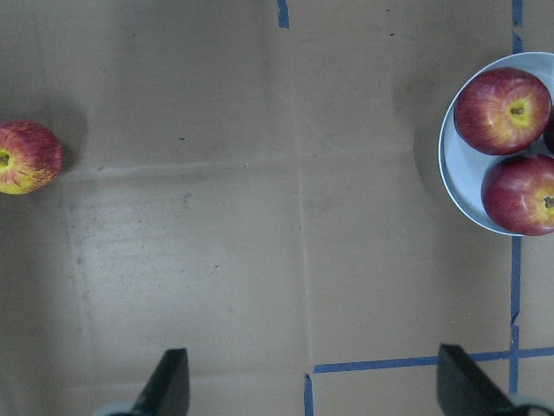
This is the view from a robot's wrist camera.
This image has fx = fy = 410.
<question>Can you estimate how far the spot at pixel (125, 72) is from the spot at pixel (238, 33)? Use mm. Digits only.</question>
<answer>120</answer>
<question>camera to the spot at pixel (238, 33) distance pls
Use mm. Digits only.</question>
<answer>408</answer>
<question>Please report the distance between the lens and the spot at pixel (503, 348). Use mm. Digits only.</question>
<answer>455</answer>
